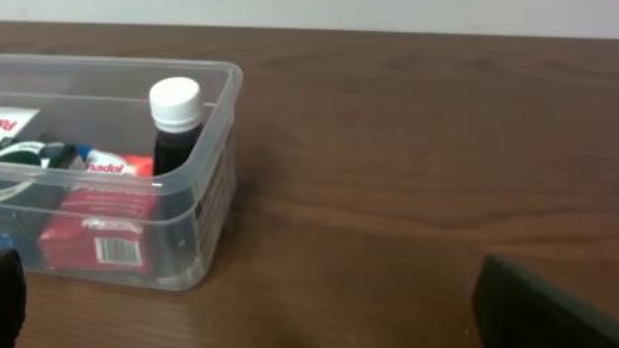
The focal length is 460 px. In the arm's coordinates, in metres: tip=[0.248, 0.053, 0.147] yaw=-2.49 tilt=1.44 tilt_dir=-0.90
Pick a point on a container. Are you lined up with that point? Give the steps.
Container: pixel (89, 90)
Where the gripper would land if lowered straight down: below the image
Offset right in the image ~ -0.135 m
Offset up in the image ~ 0.249 m
Image right, in the arm's axes = (cos(yaw), sin(yaw)) = (cos(-2.49), sin(-2.49)) = (-0.795, -0.606)
Image up, in the arm's axes = (-sin(yaw), cos(yaw)) = (0.606, -0.795)
Move = offset right * image right + offset up * image up = -0.135 * (-0.795, -0.606) + 0.249 * (0.606, -0.795) = (0.258, -0.116) m
Target = tip + move = (0.248, 0.053) + (0.258, -0.116) = (0.506, -0.063) m
Length of the move = sqrt(0.258**2 + (-0.116)**2) = 0.283 m
Lined up (within 0.02 m)? 0.283 >= 0.02, so no
